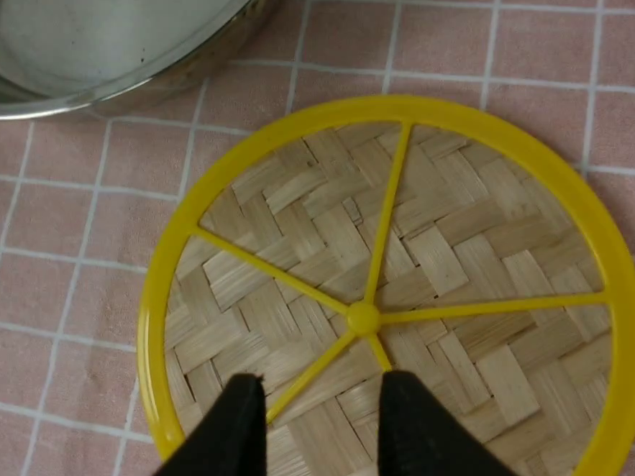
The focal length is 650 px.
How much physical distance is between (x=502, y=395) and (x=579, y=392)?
3.1 centimetres

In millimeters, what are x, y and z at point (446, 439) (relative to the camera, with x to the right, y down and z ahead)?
(18, 28, 90)

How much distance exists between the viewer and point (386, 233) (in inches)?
11.54

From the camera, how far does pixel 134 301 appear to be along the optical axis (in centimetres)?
34.0

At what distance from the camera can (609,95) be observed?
32.1 centimetres

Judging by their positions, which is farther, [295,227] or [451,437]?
[295,227]

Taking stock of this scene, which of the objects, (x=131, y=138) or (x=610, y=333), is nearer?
(x=610, y=333)

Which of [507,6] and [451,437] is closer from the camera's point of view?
[451,437]

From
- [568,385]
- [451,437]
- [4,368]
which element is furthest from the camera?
[4,368]

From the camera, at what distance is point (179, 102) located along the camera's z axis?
1.199ft

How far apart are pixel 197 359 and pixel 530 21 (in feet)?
0.78

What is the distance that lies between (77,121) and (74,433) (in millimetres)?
172

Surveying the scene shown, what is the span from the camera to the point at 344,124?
322mm

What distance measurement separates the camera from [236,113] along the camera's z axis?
0.36m

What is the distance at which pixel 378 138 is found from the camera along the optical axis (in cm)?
31.5

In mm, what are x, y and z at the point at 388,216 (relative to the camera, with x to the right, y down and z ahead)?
(32, -10, 295)

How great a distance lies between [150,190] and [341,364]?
151 millimetres

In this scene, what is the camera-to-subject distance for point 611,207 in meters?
0.31

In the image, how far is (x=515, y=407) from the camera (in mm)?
270

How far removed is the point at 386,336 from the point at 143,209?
15.6 cm

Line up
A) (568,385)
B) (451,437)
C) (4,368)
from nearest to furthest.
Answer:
(451,437) → (568,385) → (4,368)

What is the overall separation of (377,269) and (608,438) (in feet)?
0.38

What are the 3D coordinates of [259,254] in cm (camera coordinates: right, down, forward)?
(-2.7, 0.8, 30.5)
